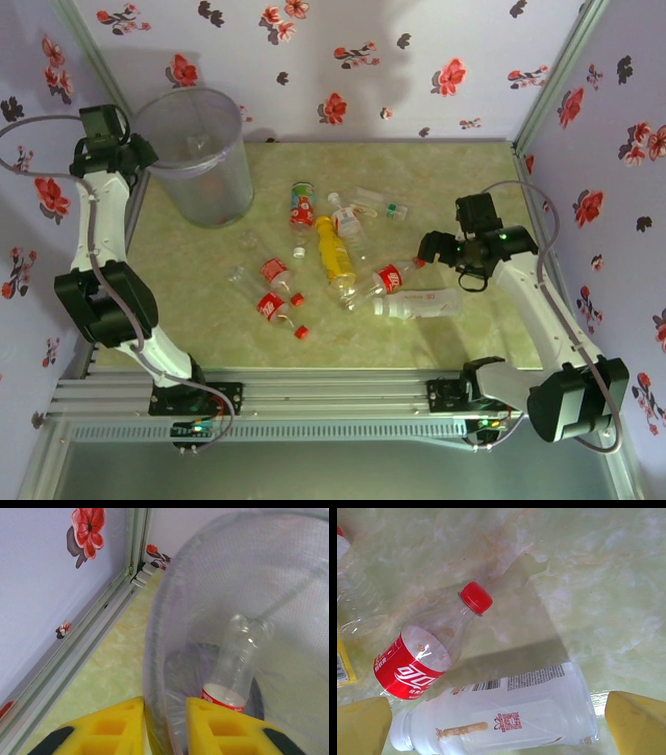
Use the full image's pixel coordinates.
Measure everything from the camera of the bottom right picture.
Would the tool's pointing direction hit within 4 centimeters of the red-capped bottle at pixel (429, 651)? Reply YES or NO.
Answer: NO.
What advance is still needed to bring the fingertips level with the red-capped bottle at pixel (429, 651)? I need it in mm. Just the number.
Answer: 110
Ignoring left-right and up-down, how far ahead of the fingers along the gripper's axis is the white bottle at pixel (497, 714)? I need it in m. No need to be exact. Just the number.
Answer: 0.07
